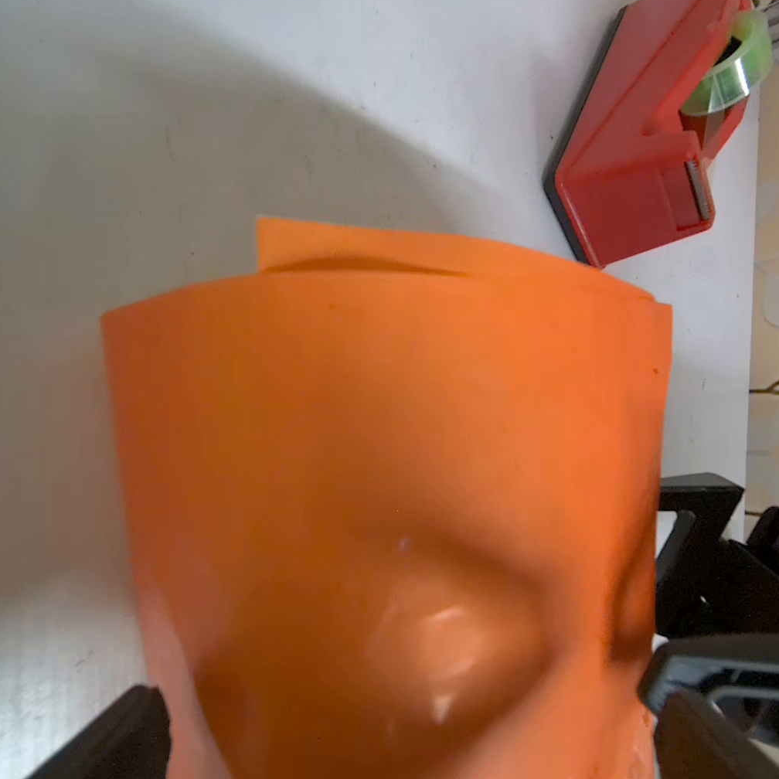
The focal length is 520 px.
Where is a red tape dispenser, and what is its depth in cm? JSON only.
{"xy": [682, 62], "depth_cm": 25.0}
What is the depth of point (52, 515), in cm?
11.9
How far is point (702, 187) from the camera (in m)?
0.233
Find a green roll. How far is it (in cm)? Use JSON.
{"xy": [738, 71], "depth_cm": 25.5}
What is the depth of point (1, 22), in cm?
10.9
